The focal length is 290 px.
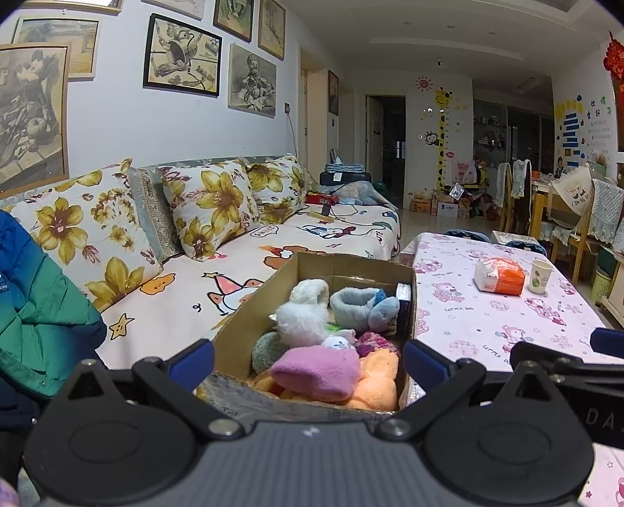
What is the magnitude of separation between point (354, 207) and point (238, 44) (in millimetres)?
1261

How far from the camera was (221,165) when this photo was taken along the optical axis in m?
1.07

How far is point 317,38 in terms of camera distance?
2141 millimetres

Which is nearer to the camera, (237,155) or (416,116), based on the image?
(237,155)

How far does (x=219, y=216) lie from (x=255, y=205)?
11.31 inches

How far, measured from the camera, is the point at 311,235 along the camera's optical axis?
127.6 centimetres

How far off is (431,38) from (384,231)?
2447mm

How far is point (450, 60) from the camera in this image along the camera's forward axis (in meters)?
2.46

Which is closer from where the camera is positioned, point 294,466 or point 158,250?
point 294,466

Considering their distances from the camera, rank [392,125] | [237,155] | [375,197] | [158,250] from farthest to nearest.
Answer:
[392,125] → [375,197] → [237,155] → [158,250]

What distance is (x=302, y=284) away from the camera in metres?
0.45

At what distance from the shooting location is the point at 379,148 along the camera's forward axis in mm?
4163

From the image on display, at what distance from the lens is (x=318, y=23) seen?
1.95m

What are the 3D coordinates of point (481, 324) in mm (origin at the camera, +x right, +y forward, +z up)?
(313, 464, -92)

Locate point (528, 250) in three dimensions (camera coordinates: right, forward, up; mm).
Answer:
(911, 970, 99)

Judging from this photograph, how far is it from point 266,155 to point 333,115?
1491 mm

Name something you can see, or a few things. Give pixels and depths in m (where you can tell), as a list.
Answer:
- pink bear-print cloth (488,312): 0.499 m
- cardboard box (242,332): 0.324 m
- grey-blue plush (363,308): 0.346 m
- green-blue jacket (35,312)
- sofa (176,300): 0.670 m
- white fluffy toy (300,322): 0.301 m

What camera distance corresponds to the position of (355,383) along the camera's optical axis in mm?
239
